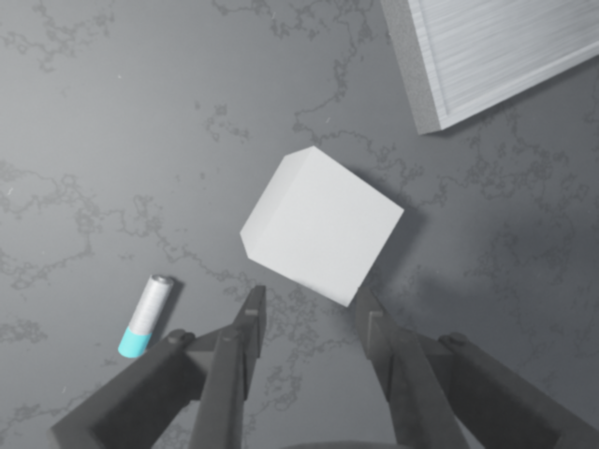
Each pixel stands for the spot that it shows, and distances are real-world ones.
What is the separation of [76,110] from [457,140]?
264 mm

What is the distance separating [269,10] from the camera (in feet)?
0.556

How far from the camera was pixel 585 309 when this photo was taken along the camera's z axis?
0.308 metres

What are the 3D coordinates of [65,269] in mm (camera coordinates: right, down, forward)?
(-140, 27, 162)

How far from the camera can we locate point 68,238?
16.0 cm

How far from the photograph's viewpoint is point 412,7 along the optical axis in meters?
0.170

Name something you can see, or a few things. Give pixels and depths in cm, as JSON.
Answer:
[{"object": "block", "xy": [319, 224], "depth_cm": 13.6}, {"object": "battery", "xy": [146, 315], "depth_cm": 16.6}]

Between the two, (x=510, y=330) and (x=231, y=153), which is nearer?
(x=231, y=153)

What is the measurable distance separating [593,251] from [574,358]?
0.130 meters

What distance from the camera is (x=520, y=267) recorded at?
0.269 meters

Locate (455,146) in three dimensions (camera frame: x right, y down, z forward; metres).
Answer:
(0.129, -0.064, 0.224)

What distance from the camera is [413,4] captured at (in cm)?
17.0

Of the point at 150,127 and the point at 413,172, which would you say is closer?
the point at 150,127

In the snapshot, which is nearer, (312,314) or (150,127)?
(150,127)

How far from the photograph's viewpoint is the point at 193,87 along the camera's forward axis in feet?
0.542

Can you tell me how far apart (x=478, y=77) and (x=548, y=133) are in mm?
99

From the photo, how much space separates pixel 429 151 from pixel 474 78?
67 mm

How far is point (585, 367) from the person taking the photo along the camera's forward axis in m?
0.327
